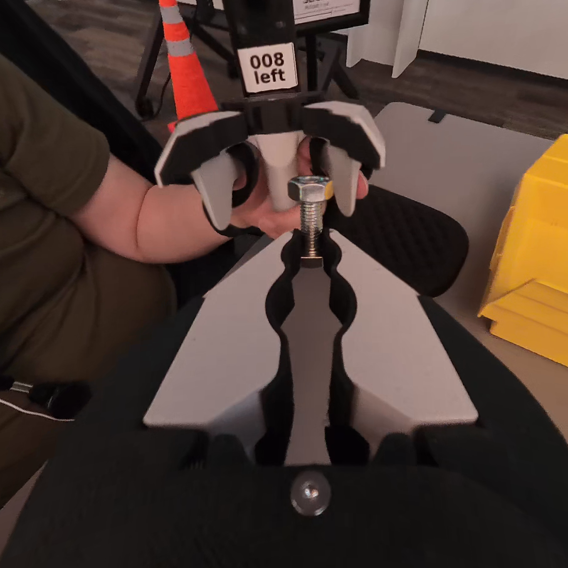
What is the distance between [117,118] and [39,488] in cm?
65.5

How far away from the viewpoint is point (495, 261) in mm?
309

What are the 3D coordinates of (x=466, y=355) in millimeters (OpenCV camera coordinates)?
(42, 16, 74)

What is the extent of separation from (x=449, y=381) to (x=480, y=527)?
28 mm

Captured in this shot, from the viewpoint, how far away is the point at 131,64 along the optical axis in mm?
2473

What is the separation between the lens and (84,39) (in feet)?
9.277

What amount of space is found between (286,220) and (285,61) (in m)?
0.113

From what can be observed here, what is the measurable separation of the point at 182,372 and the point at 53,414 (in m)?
0.331

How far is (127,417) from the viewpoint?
0.070m

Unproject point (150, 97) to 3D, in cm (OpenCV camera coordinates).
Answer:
(-83.3, -119.5, 213.8)

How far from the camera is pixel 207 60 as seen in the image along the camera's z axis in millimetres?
2427

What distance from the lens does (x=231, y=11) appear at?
20.5 cm

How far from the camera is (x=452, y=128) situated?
0.507 metres

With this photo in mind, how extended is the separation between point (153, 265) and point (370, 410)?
0.440m

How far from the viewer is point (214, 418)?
68 mm

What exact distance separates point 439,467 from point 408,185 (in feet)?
1.434

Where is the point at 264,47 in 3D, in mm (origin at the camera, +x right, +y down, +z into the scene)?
(-12, -164, 222)

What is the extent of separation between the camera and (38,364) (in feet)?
1.117
